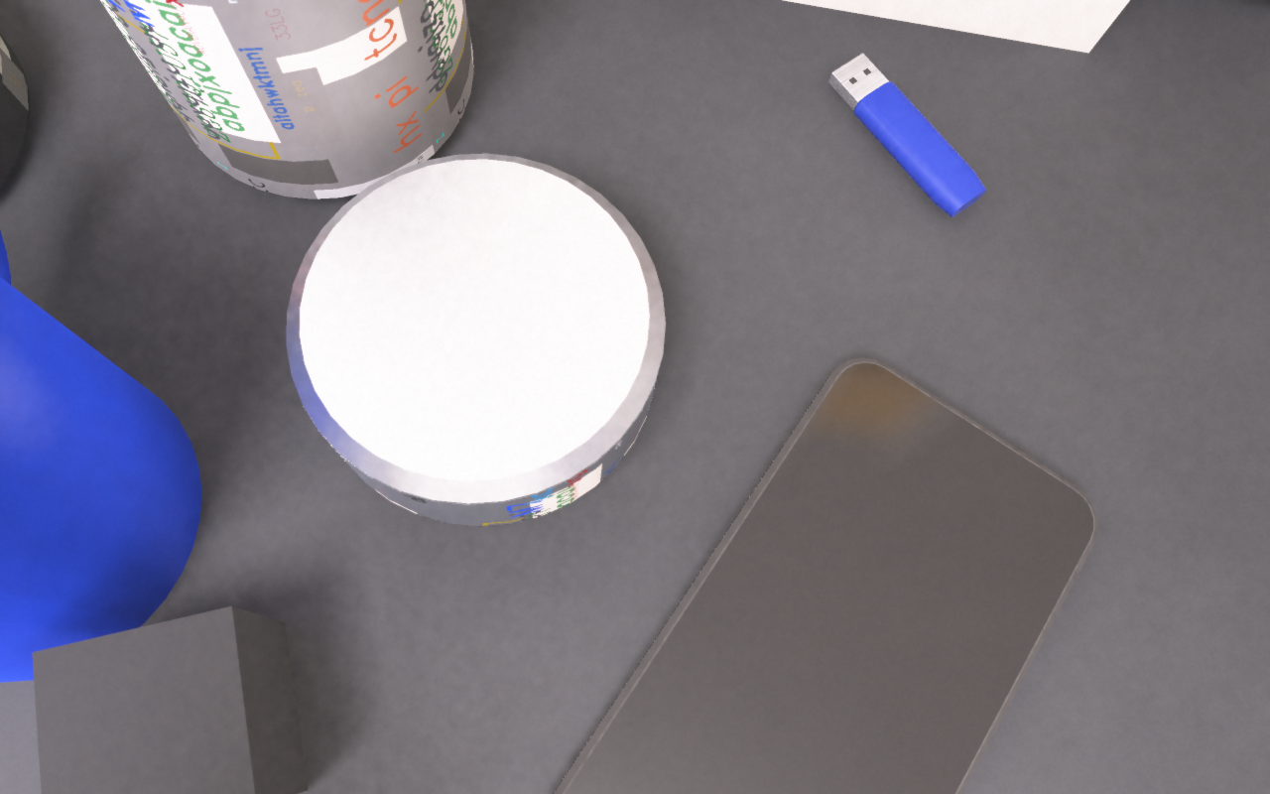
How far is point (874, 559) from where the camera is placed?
234 mm

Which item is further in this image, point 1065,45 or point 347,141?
point 1065,45

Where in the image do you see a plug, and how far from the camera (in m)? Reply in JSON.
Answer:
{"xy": [908, 136], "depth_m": 0.271}

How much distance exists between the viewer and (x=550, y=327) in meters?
0.22

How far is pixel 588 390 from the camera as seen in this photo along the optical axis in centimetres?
21.4

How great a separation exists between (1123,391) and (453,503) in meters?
0.18

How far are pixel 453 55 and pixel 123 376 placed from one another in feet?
0.36

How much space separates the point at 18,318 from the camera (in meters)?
0.17

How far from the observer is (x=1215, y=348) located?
266mm

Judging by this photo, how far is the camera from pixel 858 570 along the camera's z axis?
23.3 centimetres

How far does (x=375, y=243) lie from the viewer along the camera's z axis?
0.728 ft

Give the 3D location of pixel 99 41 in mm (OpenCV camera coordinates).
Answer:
(-149, -99, 274)

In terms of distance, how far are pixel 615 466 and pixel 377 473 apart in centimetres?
5.9

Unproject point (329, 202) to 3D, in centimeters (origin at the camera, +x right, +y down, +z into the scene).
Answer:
(-8.2, -5.2, 26.3)

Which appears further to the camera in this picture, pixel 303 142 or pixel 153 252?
pixel 153 252

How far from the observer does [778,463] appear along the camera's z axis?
0.24m

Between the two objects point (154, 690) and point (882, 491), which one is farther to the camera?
point (882, 491)

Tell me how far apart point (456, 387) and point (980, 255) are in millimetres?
150
